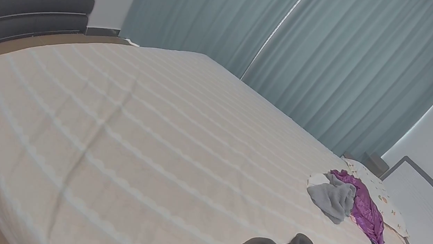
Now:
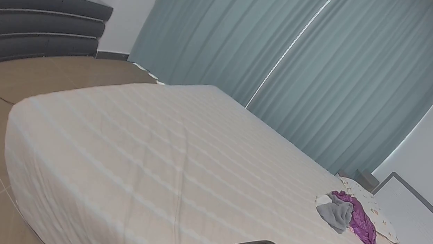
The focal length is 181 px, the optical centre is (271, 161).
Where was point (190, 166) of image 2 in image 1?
[121, 120]
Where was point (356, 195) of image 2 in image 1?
[362, 178]
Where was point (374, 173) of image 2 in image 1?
[384, 157]
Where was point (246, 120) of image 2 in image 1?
[234, 88]
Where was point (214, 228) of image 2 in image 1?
[118, 201]
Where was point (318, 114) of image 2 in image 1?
[321, 88]
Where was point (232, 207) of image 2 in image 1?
[164, 175]
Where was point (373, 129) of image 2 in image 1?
[384, 107]
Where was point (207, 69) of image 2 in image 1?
[200, 40]
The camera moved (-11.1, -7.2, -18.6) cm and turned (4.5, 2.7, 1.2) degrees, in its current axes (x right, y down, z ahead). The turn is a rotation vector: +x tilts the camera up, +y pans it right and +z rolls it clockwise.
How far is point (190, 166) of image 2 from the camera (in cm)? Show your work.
Match in image 1: (121, 120)
Lens distortion: too large to triangulate
Estimated depth ≈ 49.9 cm
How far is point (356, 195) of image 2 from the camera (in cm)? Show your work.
Match in image 1: (362, 178)
Lens distortion: too large to triangulate
Estimated depth ≈ 146.5 cm
